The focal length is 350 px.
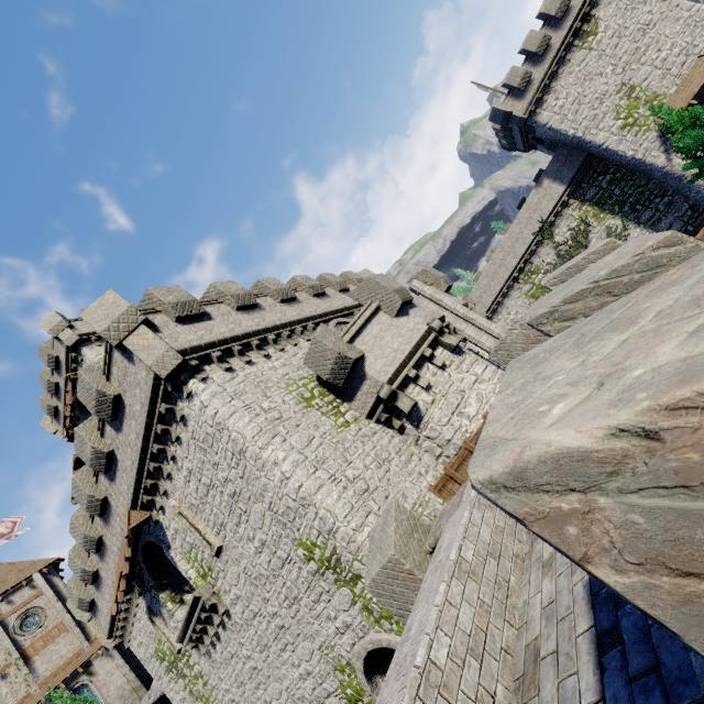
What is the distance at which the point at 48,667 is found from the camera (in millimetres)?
27141

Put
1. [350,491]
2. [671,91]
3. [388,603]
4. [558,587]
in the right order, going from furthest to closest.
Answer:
[671,91]
[350,491]
[388,603]
[558,587]

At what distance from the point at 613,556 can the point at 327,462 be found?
10.5 meters

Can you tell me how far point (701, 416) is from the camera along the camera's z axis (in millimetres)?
759

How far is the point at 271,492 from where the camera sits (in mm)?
10828

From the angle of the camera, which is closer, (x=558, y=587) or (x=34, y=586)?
(x=558, y=587)

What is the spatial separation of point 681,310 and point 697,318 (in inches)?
6.3

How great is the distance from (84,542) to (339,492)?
600 inches

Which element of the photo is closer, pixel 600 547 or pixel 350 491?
pixel 600 547

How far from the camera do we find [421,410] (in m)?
13.1

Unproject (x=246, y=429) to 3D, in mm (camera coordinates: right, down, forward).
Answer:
(-3271, 2415, 10961)

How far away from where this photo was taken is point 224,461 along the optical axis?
456 inches

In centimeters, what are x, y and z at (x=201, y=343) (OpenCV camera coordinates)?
(-541, -30, 1268)

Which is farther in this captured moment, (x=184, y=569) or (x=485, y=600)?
(x=184, y=569)

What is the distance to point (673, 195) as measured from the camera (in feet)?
99.8

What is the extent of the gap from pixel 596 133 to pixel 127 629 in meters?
48.3

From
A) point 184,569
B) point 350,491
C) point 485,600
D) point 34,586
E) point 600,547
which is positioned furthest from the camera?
point 34,586

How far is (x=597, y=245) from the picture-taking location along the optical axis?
6.42 m

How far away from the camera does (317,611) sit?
1112 centimetres

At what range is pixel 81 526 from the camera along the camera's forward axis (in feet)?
55.4

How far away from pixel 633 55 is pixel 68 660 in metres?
64.9

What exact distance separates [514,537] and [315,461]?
629 cm

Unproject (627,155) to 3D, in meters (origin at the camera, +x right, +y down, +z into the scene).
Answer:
(22.76, -16.22, 29.08)
